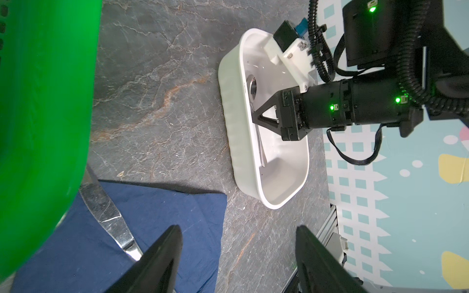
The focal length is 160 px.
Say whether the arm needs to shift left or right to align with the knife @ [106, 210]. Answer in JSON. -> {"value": "left"}
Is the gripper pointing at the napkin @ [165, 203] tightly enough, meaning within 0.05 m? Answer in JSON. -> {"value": false}
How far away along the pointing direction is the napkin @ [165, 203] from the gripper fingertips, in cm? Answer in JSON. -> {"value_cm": 7.8}
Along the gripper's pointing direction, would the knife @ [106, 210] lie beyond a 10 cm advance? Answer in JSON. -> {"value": false}
